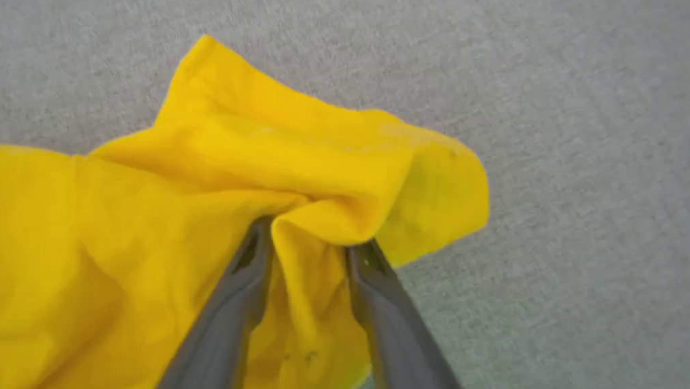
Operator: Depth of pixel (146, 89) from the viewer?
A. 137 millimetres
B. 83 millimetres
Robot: A. 137 millimetres
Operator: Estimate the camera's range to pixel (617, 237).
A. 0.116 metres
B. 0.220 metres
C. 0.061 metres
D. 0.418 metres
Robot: A. 0.116 metres
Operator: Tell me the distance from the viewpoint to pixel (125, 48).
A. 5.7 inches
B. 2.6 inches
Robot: A. 5.7 inches
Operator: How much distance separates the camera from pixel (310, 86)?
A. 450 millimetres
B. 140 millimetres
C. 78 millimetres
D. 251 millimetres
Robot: B. 140 millimetres
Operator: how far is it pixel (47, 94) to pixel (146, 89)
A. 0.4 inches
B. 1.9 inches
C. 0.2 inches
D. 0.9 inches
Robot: B. 1.9 inches
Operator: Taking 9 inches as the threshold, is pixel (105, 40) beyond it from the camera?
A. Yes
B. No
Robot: B. No
